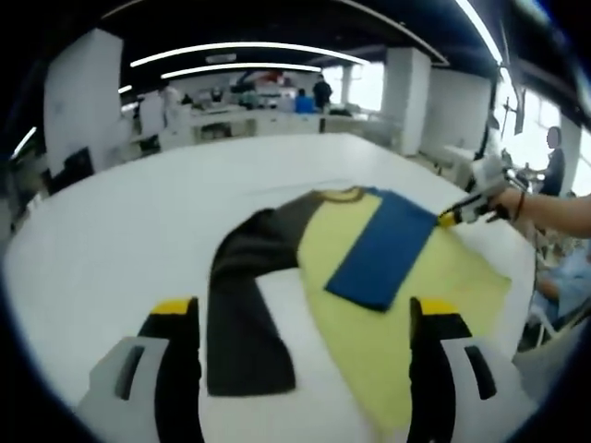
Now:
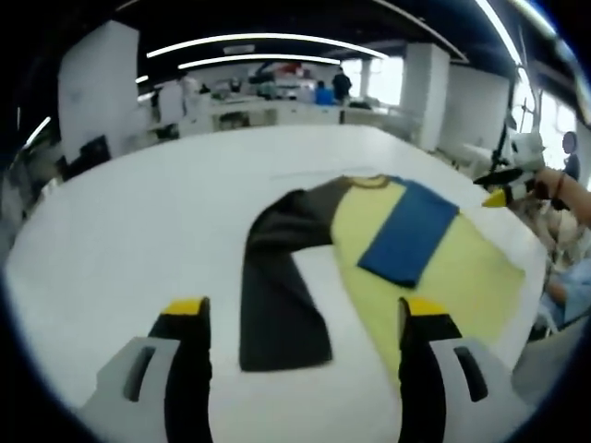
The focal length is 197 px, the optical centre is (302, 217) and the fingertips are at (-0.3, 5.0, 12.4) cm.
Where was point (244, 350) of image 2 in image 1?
[210, 374]
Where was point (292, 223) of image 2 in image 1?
[257, 246]
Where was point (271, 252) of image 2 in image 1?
[236, 276]
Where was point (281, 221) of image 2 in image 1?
[246, 243]
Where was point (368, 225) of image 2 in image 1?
[339, 244]
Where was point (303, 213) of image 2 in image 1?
[270, 234]
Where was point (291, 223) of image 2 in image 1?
[257, 246]
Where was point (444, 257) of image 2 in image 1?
[421, 273]
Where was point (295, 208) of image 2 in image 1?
[262, 229]
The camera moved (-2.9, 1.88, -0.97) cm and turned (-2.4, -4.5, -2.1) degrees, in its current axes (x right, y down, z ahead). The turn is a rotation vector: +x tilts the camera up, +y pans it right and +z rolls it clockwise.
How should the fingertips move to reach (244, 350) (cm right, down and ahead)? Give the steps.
In image 1: (210, 374)
Lens distortion: too large to triangulate
Depth by eye ≈ 15.2 cm
Right of the camera ≈ -5.7 cm
Down from the camera ≈ 13.0 cm
Offset = (right, down, depth) − fingertips = (-5.7, 13.0, 15.2) − (-0.3, 5.0, 12.4) = (-5.4, 8.0, 2.8) cm
Between the fingers? no
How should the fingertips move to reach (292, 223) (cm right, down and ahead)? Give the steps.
In image 1: (257, 246)
Lens distortion: small
With the camera's turn undone = (257, 246) rotated by (2.4, 4.5, 2.1) degrees = (272, 236)
Disparity in x = 272 − 292 = -20 px
Pixels from centre = 272 − 302 = -30 px
Depth = (focal length × move right − pixels from centre × move ahead) ÷ disparity = (197 × (-2.9) − (-30) × (-0.97)) ÷ (-20) = (-571.3 − 29.1) ÷ (-20) = -600.4 ÷ (-20) = 30.0 cm
Right of the camera = (x − centre x) × depth ÷ focal length = (292 − 302) × 30.0 ÷ 197 = -1.5 cm
Down from the camera = (y − centre y) × depth ÷ focal length = (223 − 217) × 30.0 ÷ 197 = 0.9 cm
Offset = (right, down, depth) − fingertips = (-1.5, 0.9, 30.0) − (-0.3, 5.0, 12.4) = (-1.2, -4.1, 17.6) cm
Between the fingers? no
